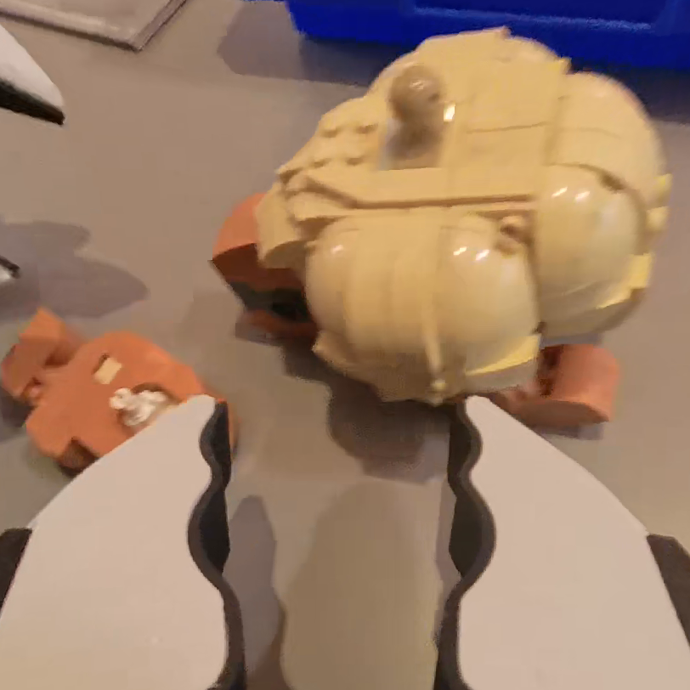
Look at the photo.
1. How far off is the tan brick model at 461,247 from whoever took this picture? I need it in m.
0.127 metres
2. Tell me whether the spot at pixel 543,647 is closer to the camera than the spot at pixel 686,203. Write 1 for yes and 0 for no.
1
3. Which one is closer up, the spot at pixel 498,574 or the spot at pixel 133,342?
the spot at pixel 498,574
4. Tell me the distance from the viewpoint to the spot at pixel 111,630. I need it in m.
0.073 metres
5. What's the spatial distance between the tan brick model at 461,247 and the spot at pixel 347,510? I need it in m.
0.081 metres
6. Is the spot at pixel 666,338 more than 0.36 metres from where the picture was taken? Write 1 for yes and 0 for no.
0
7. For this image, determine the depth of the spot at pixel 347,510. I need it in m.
0.175 metres
